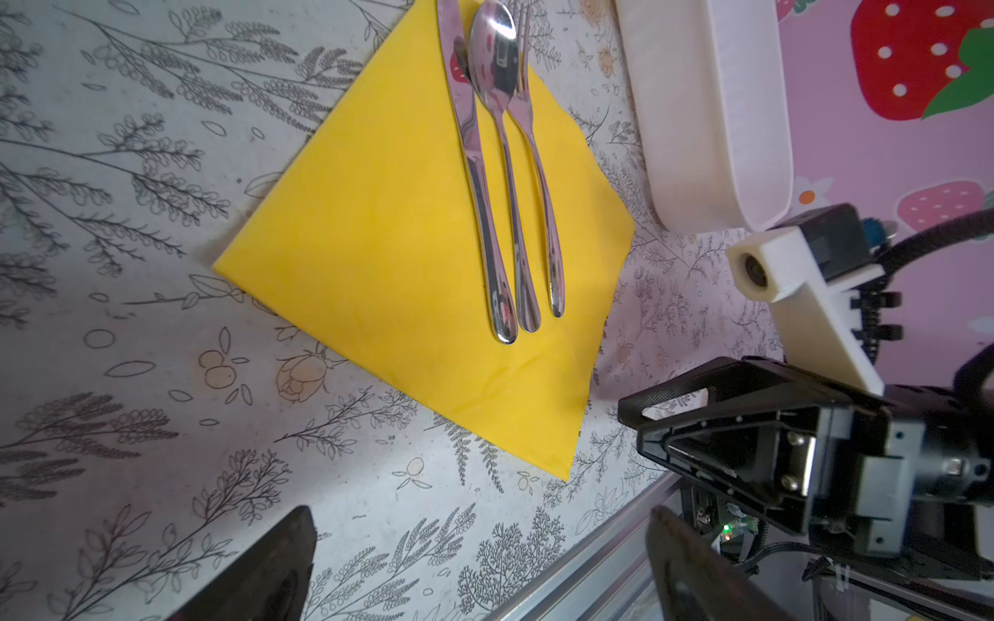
1. Could you check if the yellow paper napkin at 357,251 is to the left or right of the fork at 519,106 in this image?
left
2. From the gripper's fingertips, is the spoon at 495,55 at most 12 centimetres away in a straight line? Reply YES or NO.
NO
3. Please determine whether the knife at 461,108 exceeds 9.9 centimetres in straight-line distance from the gripper's fingertips. Reply YES or NO.
YES
